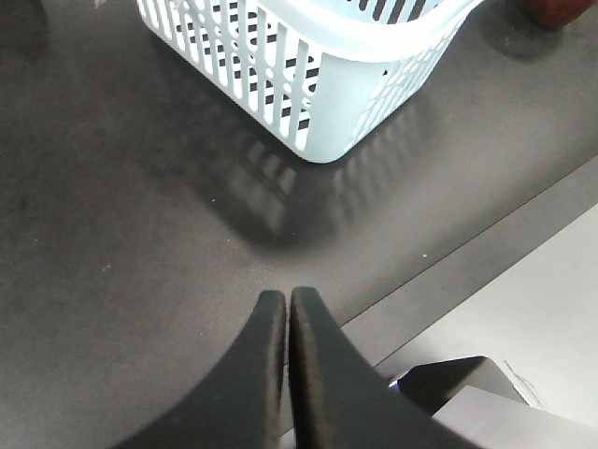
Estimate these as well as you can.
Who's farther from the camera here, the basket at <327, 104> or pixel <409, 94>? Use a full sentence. When the basket at <327, 104> and pixel <409, 94> are compared by camera distance, the farther is pixel <409, 94>.
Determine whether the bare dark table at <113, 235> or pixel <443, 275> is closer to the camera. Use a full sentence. Comparing the bare dark table at <113, 235> with pixel <443, 275>, the nearer to the camera is pixel <443, 275>.
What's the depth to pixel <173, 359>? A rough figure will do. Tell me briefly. Pixel <173, 359> appears at a camera distance of 28 centimetres.
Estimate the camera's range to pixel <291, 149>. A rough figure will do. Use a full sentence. Seen from the camera, pixel <291, 149> lies at a depth of 35 centimetres.
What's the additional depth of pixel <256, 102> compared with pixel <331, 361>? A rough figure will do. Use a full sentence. Relative to the camera, pixel <256, 102> is deeper than pixel <331, 361> by 26 centimetres.
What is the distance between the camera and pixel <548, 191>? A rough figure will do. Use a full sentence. Relative to the camera, pixel <548, 191> sits at a depth of 29 centimetres.
